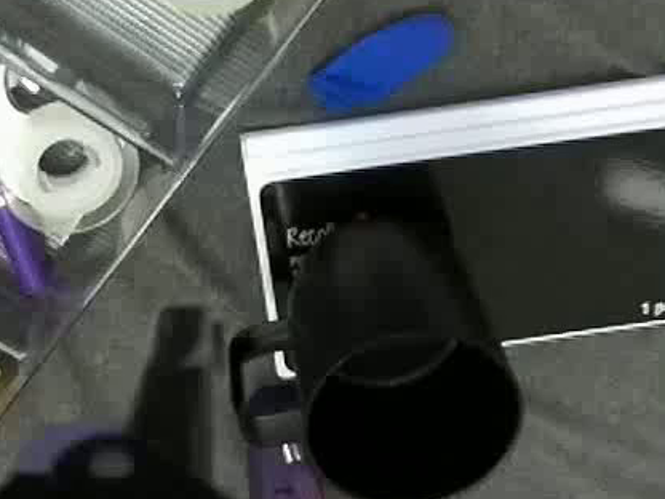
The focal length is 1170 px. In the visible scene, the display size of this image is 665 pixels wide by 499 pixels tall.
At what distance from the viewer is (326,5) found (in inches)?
18.84

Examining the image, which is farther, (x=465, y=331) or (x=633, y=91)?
(x=633, y=91)

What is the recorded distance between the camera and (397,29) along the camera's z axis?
481mm

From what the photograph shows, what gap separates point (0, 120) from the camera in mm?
478

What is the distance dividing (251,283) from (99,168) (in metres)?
0.10

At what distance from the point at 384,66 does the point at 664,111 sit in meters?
0.13

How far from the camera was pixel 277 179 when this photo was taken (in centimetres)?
50.9

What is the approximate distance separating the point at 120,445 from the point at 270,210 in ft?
1.31

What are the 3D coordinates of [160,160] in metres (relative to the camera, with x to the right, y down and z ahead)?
(-0.073, -0.038, 0.497)

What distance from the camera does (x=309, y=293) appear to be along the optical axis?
1.594 feet

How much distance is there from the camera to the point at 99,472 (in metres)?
0.11

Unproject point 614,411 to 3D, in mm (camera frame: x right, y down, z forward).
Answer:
(143, 82, 597)

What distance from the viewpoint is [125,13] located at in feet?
1.55

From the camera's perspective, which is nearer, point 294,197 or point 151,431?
point 151,431

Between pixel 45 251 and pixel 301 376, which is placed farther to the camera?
pixel 45 251

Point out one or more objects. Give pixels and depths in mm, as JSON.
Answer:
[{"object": "black package", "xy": [566, 240], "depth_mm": 537}, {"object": "black mug", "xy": [406, 399], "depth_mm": 502}]

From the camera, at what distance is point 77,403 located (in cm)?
56.9

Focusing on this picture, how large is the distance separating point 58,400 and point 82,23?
19.3cm
